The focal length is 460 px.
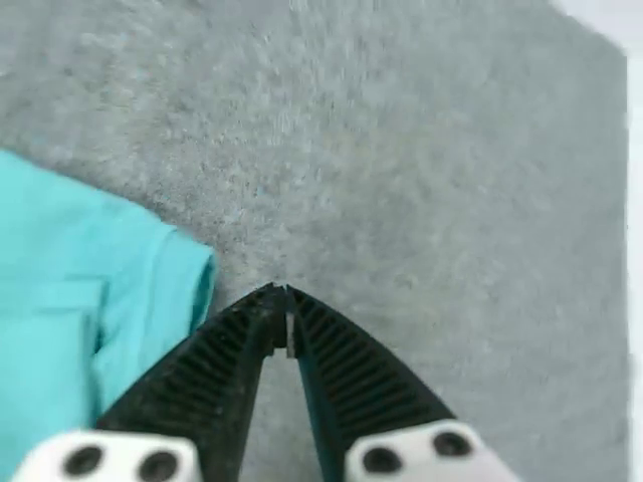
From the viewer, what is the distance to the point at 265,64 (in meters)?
0.25

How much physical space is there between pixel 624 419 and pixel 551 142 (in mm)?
213

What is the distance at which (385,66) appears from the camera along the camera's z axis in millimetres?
282

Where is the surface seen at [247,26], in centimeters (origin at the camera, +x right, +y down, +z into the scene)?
(-3.7, -11.2, 24.7)

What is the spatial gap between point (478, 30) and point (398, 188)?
13.8 centimetres

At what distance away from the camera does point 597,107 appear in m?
0.36

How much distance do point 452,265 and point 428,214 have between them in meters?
0.04

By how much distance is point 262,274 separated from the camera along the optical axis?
234 mm

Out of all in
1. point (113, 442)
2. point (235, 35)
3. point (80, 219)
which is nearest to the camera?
point (113, 442)

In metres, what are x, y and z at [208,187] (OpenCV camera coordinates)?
(-0.053, -0.024, 0.227)

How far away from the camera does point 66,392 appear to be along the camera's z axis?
189 mm

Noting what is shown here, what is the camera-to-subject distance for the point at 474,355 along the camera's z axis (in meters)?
0.28

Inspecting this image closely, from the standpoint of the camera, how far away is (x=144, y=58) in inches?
8.76

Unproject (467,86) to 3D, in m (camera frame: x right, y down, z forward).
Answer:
(0.102, -0.100, 0.309)

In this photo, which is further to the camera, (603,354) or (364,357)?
(603,354)

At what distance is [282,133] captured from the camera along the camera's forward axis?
0.25m

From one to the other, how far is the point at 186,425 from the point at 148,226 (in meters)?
0.14

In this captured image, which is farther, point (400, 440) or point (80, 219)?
point (80, 219)

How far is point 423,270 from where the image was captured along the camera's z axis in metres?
0.28

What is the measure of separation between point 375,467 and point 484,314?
23.8 cm

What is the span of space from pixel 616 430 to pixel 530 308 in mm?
122

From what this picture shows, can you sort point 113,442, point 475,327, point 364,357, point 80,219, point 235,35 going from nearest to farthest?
point 113,442
point 364,357
point 80,219
point 235,35
point 475,327

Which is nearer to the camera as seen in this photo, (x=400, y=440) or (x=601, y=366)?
(x=400, y=440)
